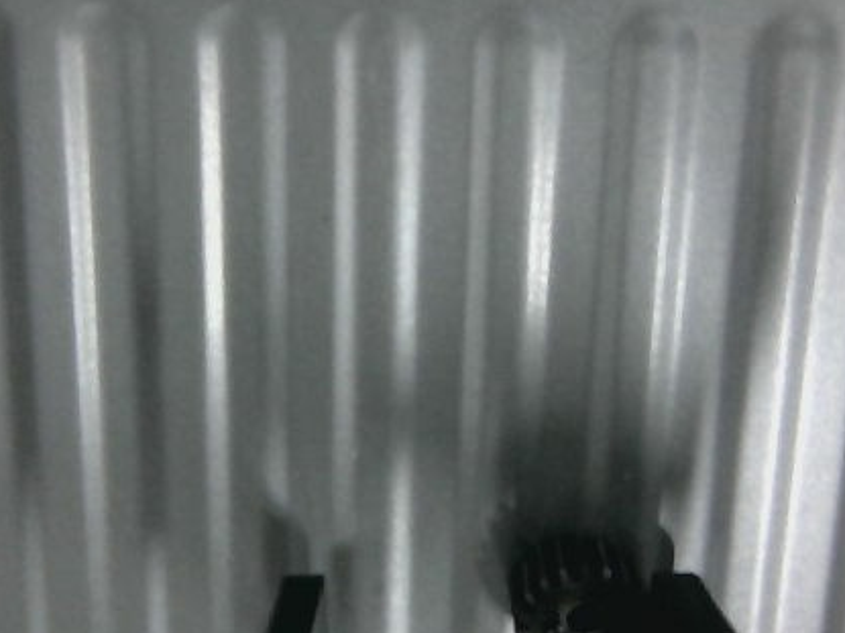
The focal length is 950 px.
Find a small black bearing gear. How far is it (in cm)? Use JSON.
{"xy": [579, 599], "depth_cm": 14.2}
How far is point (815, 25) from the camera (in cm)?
13.6
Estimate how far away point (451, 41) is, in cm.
13.8
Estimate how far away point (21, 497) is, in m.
0.155
